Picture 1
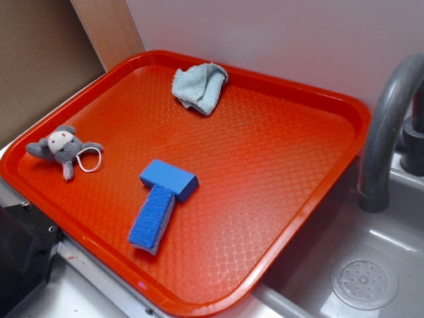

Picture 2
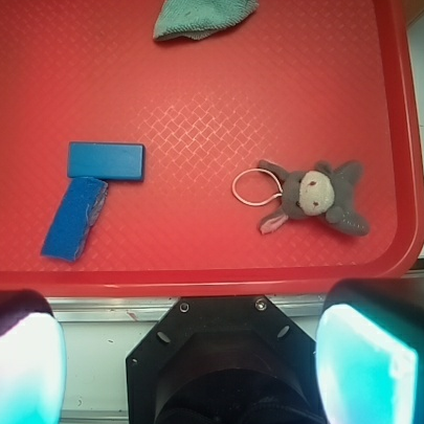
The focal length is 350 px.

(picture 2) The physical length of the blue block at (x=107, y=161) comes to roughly 0.065 metres.
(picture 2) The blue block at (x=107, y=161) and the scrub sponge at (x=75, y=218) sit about 0.054 metres from each other.
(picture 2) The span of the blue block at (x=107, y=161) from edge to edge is 0.031 metres.
